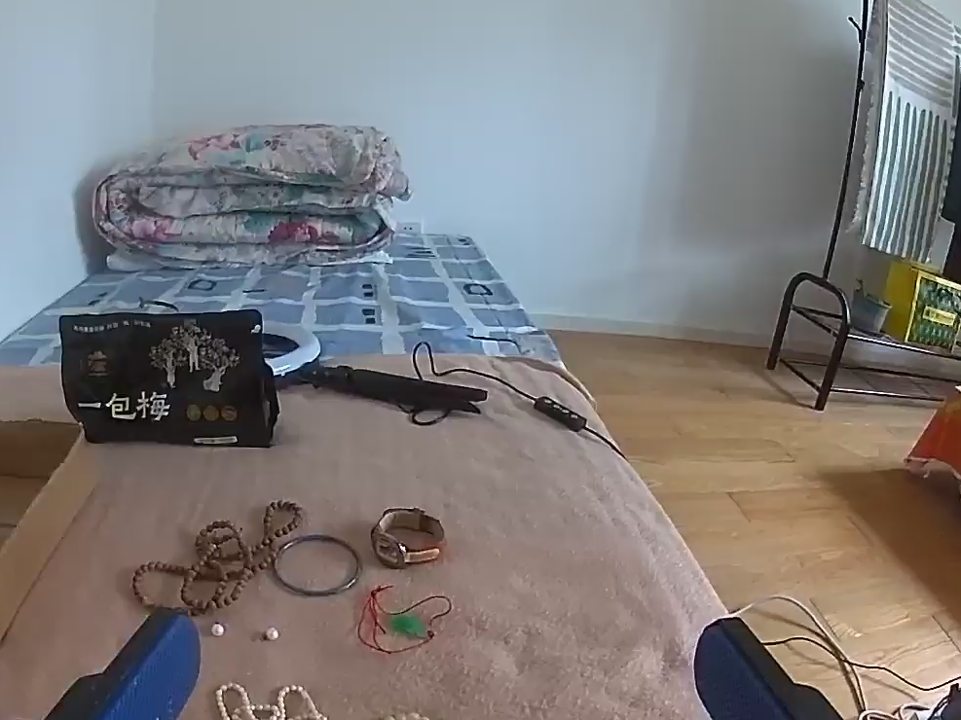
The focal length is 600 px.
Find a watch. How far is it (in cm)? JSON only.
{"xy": [406, 538], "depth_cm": 49.6}
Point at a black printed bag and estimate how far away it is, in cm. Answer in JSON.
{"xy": [166, 391], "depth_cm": 57.7}
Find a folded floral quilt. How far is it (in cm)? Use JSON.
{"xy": [253, 192], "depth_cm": 123.8}
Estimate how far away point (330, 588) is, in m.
0.441
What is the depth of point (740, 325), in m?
2.075
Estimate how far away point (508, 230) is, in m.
1.840
